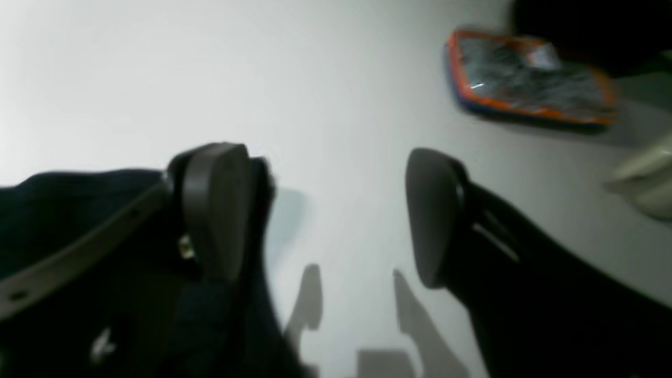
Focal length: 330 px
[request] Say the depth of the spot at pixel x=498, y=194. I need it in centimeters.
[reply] 33.5
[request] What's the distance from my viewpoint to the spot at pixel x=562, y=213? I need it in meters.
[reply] 0.343
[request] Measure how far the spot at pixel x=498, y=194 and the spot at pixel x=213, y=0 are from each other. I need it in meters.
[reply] 0.365
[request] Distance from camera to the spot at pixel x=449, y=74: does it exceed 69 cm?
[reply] no
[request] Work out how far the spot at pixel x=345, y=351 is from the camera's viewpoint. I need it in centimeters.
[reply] 25.2
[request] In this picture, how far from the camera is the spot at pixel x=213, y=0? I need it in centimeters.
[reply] 35.1
